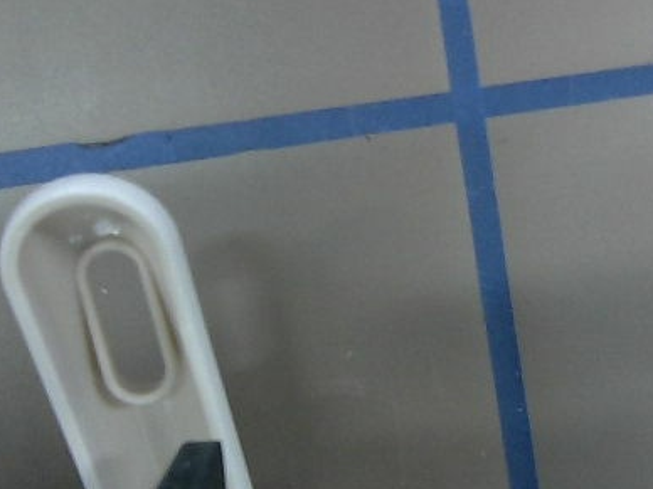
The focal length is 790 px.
Question: depth from camera for point x=473, y=26
Answer: 24.6 cm

Question: Is distance camera to point x=530, y=478 smaller than 38 cm?
Answer: Yes

Question: Estimate the distance that separates point x=473, y=26 and point x=583, y=153.
Answer: 5.4 cm

Question: Depth estimate for point x=532, y=173, please.
Answer: 24.9 cm

Question: I'm wondering how far point x=322, y=266 is from point x=132, y=291.
Answer: 5.7 cm

Question: how far point x=532, y=173 from point x=530, y=478
Answer: 10.0 cm

Question: What is the depth value of point x=583, y=153?
Answer: 25.0 cm

Question: Could you estimate how far point x=322, y=266 is from the camera?
Answer: 24.6 cm

